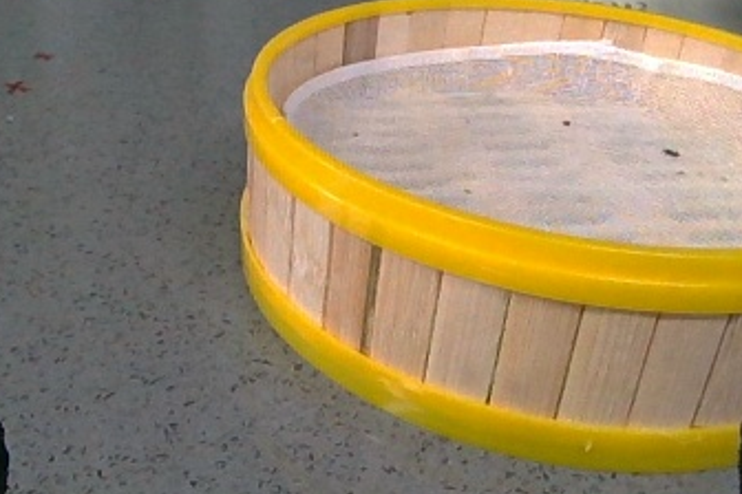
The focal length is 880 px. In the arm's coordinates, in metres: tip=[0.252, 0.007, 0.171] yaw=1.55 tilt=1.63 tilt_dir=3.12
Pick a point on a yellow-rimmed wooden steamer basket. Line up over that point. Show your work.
Yellow-rimmed wooden steamer basket: pixel (555, 347)
Going straight down, the gripper lands: below the image
Error right in the image ≈ 0.059 m
Error up in the image ≈ 0.102 m
Image right, in the arm's axes = (cos(yaw), sin(yaw)) = (cos(1.55), sin(1.55)) = (0.021, 1.000)
Image up, in the arm's axes = (-sin(yaw), cos(yaw)) = (-1.000, 0.021)
Move = error right × image right + error up × image up = 0.059 × (0.021, 1.000) + 0.102 × (-1.000, 0.021) = (-0.101, 0.061) m
Goal = tip + move = (0.252, 0.007) + (-0.101, 0.061) = (0.151, 0.068) m
Length of the move = √((-0.101)² + 0.061²) = 0.118 m
Lined up already (within 0.02 m)? 0.118 ≥ 0.02, so no
